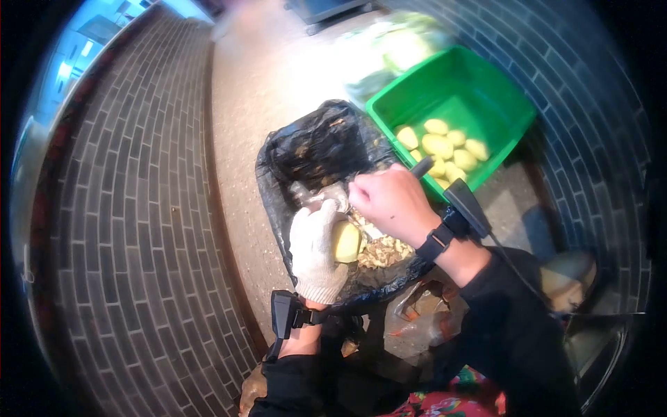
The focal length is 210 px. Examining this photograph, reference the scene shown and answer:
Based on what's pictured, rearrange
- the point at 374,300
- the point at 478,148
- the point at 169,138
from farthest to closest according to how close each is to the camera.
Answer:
the point at 169,138 → the point at 478,148 → the point at 374,300

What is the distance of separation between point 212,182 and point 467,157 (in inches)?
48.53

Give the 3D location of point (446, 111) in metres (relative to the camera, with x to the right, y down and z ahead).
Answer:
(0.429, -0.385, 0.681)

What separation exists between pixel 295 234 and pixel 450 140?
2.199 ft

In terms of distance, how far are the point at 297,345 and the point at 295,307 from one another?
7.7 centimetres

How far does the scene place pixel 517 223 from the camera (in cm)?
63.6

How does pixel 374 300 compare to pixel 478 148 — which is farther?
pixel 478 148

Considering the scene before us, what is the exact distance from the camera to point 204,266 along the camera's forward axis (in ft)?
2.57

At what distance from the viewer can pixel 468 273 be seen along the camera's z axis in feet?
0.68

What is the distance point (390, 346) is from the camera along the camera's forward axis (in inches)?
28.95

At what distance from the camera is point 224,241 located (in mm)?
956

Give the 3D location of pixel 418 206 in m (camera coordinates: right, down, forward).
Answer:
(0.096, -0.005, 0.236)

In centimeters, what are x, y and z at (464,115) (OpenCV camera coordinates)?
(49.7, -36.9, 65.5)

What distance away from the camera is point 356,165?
2.496ft

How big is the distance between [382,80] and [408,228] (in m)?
0.66

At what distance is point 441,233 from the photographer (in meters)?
0.21

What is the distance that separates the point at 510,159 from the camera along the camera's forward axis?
0.64 metres

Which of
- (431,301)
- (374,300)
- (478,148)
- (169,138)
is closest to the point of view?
(374,300)

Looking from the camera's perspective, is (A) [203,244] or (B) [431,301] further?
(A) [203,244]

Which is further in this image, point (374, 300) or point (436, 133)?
point (436, 133)

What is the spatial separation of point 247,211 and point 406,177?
909mm

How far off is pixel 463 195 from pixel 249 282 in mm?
1019

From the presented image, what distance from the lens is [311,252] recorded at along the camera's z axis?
280mm
